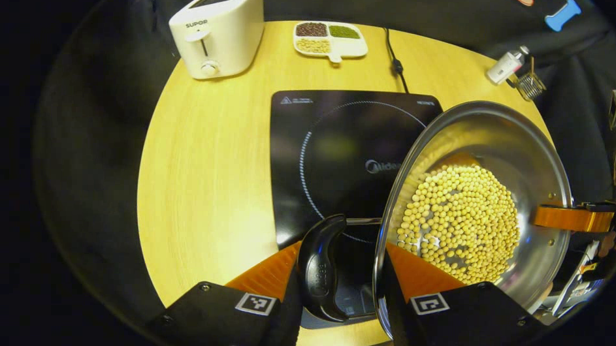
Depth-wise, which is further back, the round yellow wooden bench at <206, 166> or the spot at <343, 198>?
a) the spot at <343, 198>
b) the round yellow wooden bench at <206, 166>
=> b) the round yellow wooden bench at <206, 166>
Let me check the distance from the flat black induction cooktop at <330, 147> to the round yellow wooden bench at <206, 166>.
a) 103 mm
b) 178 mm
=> b) 178 mm
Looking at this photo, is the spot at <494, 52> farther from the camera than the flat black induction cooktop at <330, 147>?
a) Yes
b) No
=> a) Yes
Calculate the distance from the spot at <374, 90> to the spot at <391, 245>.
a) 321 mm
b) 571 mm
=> a) 321 mm
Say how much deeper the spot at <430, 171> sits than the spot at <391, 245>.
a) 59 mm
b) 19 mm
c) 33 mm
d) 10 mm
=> a) 59 mm
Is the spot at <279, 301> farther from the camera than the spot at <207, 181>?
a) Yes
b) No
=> b) No
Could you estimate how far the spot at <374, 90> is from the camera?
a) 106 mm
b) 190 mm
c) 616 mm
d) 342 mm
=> d) 342 mm
